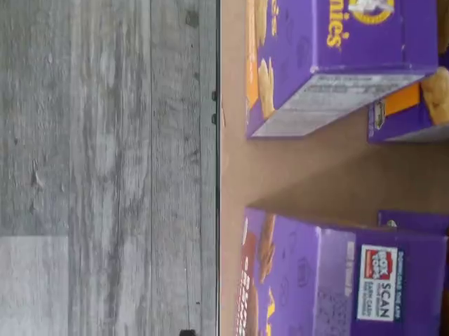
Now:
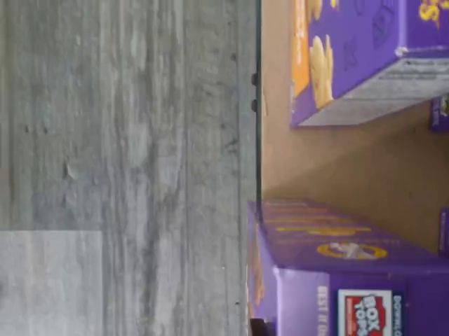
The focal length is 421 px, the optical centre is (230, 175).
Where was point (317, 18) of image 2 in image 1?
[263, 44]
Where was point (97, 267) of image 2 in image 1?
[64, 270]
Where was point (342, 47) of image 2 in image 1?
[279, 67]
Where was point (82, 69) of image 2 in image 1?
[53, 83]
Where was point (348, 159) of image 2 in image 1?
[295, 167]
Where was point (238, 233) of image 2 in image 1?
[199, 237]
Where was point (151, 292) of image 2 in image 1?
[115, 294]
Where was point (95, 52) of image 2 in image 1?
[65, 68]
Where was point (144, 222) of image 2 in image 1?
[110, 228]
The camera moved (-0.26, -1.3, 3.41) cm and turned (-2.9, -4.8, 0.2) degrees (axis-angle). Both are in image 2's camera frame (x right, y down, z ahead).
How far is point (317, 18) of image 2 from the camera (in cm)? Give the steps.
In image 1: (263, 44)
Lens distortion: small
With the camera's turn undone = (263, 44) rotated by (2.9, 4.8, -0.2) degrees = (299, 19)
Disparity in x = 299 - 317 = -18 px
Pixels from centre = 299 - 230 = 69 px
Depth = (focal length * move right - pixels from centre * move ahead) / disparity = (421 * (-0.26) - 69 * 3.41) / (-18) = (-109.46 - 235.29) / (-18) = -344.75 / (-18) = 19.2 cm
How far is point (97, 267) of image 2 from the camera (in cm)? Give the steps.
In image 1: (64, 270)
Lens distortion: small
With the camera's turn undone = (64, 270) rotated by (2.9, 4.8, -0.2) degrees = (105, 246)
Disparity in y = 246 - 267 = -21 px
Pixels from centre = 246 - 175 = 71 px
Depth = (focal length * move down - pixels from centre * move ahead) / disparity = (421 * (-1.3) - 71 * 3.41) / (-21) = (-547.3 - 242.11) / (-21) = -789.41 / (-21) = 37.6 cm
